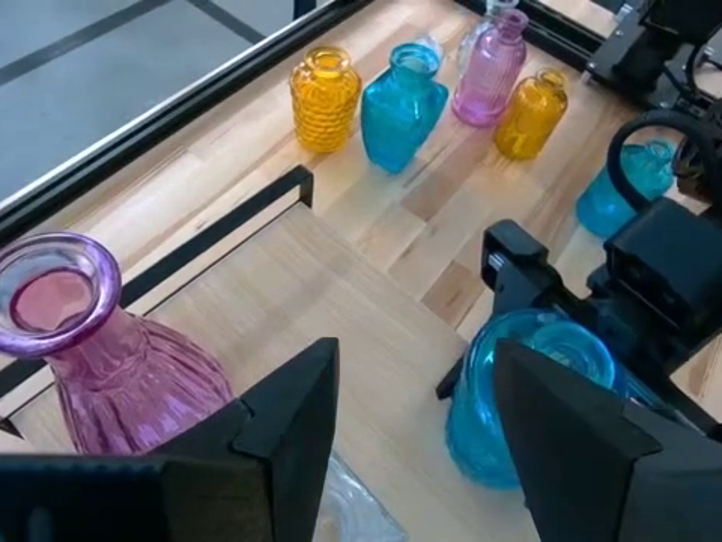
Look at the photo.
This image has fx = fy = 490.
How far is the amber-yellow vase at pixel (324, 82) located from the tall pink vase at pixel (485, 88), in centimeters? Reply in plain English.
Just about 20.1 cm.
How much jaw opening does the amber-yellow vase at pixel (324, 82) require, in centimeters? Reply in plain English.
Just about 6.6 cm.
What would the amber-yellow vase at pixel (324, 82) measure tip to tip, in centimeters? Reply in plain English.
About 10.4 cm.
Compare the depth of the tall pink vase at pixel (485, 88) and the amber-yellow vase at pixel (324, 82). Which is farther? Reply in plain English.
The tall pink vase is deeper.
